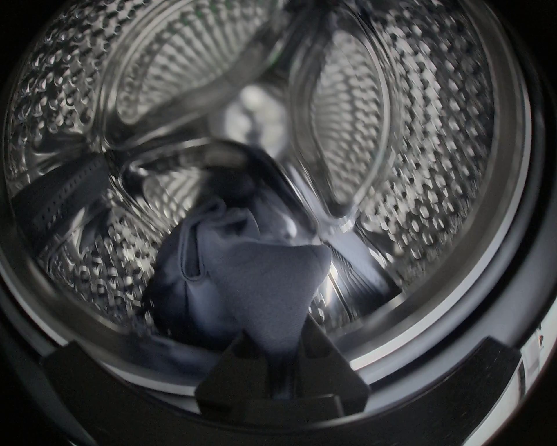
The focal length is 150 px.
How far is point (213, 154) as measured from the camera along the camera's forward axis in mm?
188

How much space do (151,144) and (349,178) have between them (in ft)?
1.11

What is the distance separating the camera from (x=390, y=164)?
0.753 ft

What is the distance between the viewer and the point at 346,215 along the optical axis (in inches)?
11.83

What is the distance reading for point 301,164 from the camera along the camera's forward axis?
0.21 metres

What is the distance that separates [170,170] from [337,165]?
27.0cm

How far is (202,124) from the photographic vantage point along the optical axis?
0.16m

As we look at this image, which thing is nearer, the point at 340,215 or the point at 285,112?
the point at 285,112

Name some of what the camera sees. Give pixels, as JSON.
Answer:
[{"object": "door seal", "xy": [499, 295]}, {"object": "drum", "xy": [435, 116]}]

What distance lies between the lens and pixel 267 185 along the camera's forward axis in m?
0.23

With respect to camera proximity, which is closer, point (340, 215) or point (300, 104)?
point (300, 104)

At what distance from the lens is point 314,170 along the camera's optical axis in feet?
0.74

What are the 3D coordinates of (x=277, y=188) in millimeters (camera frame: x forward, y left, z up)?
(234, 2, 53)

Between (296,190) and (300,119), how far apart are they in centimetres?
10.6

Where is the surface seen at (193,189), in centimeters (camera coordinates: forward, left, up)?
(20.9, 13.0, 5.0)

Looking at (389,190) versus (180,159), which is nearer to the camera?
(180,159)

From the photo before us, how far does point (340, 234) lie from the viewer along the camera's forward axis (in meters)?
0.29

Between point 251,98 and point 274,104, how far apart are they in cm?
3.0
